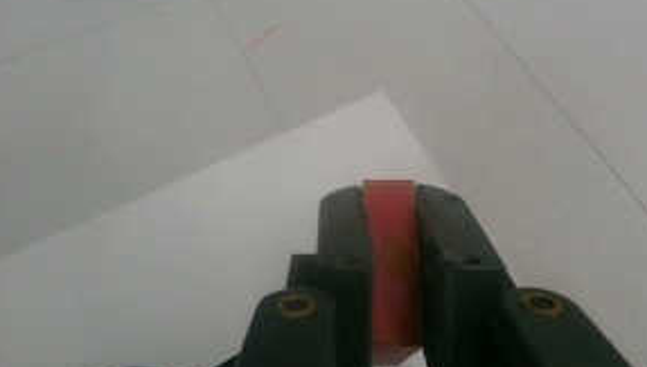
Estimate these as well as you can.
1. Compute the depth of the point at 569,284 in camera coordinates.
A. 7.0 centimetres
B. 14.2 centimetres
B
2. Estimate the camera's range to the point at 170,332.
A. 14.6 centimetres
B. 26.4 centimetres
A
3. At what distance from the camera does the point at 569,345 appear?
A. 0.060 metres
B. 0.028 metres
A
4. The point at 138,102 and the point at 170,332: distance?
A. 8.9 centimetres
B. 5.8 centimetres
A
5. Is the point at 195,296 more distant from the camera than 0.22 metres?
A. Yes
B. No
B
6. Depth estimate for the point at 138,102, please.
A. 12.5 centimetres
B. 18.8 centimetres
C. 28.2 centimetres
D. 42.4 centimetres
B
